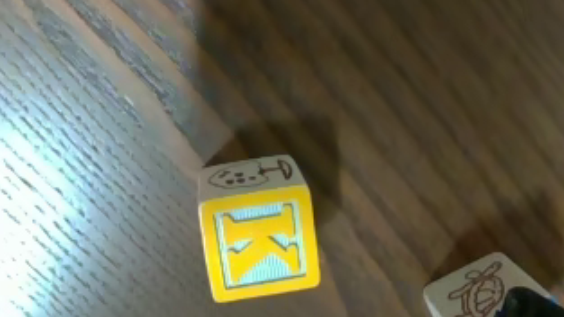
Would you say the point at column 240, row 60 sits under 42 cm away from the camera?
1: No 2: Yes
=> 2
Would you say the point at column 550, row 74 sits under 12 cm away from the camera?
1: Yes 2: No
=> 2
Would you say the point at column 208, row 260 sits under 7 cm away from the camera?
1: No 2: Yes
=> 1
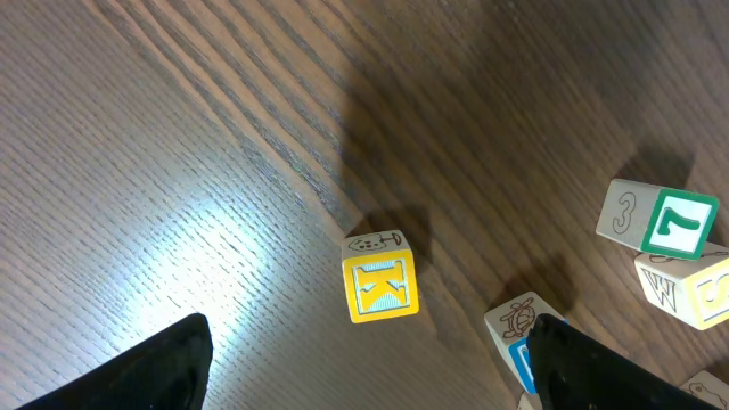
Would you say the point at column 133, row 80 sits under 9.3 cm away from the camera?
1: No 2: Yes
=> 1
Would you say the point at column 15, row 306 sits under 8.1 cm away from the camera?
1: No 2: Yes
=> 1
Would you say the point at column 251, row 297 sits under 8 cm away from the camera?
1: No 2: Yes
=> 1
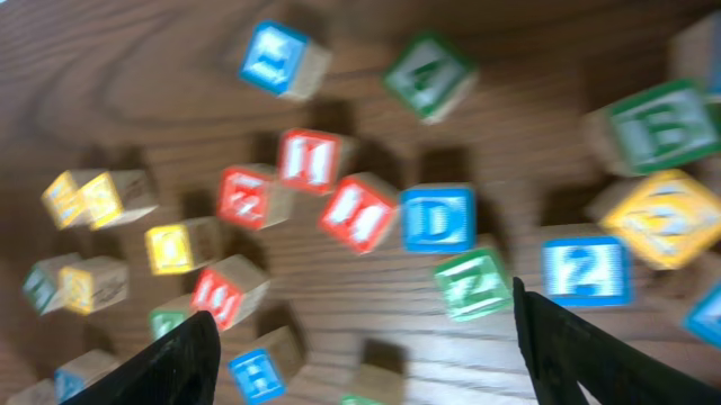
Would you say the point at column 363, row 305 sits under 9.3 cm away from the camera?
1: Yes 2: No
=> 2
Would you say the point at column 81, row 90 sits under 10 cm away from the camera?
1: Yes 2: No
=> 2
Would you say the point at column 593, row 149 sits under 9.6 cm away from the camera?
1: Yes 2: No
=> 2
